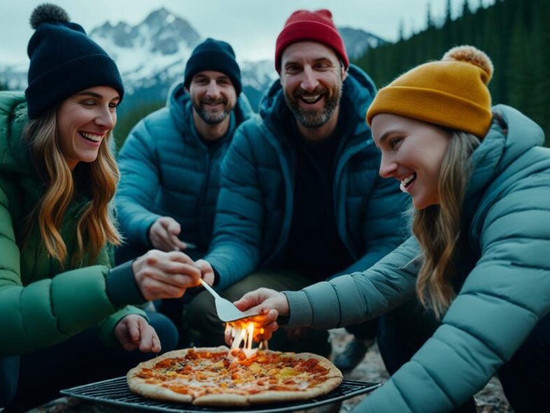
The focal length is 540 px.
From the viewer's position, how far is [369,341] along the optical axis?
5.81 metres

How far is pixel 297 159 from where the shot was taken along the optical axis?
4.75m

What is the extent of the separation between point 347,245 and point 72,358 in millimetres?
2251

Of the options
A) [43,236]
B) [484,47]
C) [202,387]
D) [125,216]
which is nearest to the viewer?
[202,387]

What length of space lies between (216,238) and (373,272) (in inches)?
77.6

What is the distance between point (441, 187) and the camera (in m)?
2.47

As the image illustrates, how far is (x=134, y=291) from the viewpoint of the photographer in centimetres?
241

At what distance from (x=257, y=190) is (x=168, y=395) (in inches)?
104

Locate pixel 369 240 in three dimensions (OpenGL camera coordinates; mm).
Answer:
(787, -281, -4526)

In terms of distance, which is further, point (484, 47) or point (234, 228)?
point (484, 47)

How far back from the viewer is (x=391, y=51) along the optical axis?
68.1m

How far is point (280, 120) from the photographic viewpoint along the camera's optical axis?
478 cm

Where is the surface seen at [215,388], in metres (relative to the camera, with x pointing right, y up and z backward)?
(-0.28, -0.84, -2.51)

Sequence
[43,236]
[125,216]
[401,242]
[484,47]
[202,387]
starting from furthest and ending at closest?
[484,47], [125,216], [401,242], [43,236], [202,387]

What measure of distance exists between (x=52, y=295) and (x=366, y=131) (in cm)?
284

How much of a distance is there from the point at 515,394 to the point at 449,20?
70424 millimetres

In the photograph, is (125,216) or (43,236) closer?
(43,236)

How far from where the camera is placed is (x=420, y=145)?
254 centimetres

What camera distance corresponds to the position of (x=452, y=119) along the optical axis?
8.20 feet

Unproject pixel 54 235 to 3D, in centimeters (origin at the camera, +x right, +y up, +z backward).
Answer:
(-124, -16, -306)

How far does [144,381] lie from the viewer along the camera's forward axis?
2568 millimetres

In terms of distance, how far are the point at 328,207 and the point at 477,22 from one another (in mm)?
66827
